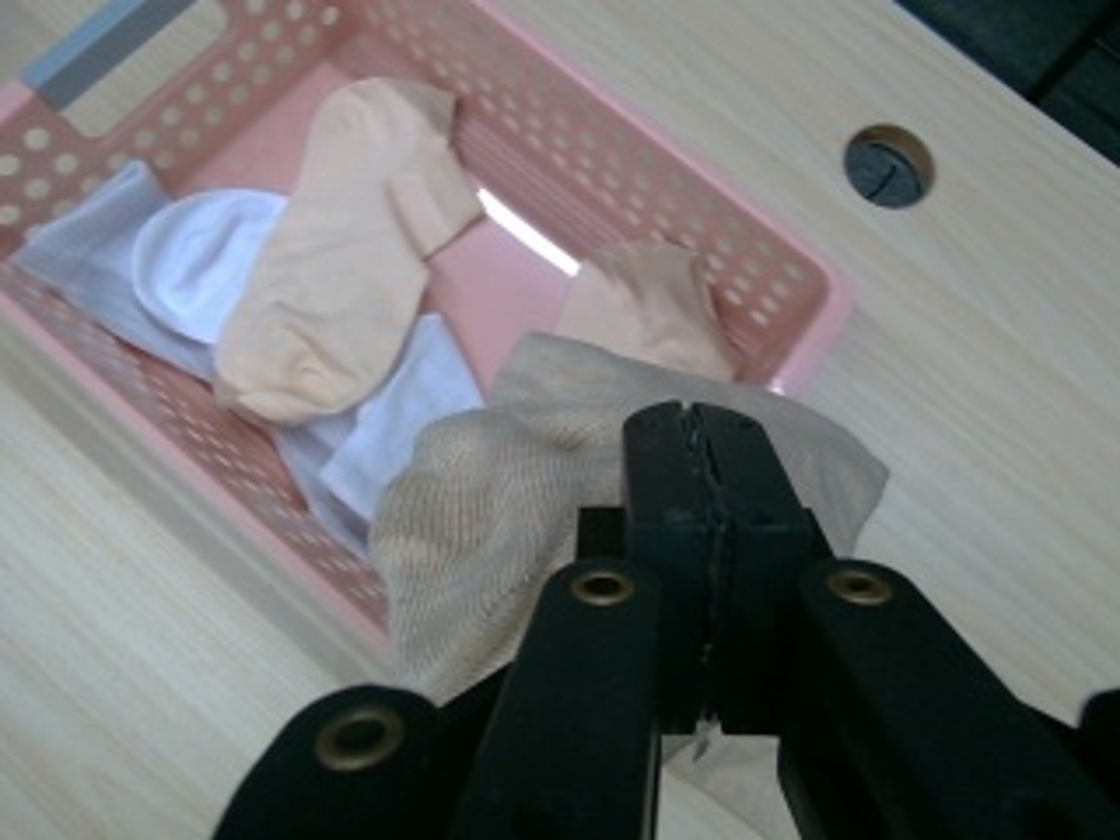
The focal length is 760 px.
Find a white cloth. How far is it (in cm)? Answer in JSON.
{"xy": [201, 243], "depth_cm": 34.5}
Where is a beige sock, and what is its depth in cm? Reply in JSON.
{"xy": [386, 201], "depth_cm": 36.0}
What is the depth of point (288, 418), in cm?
31.6
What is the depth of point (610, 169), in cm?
33.4
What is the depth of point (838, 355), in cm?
37.0
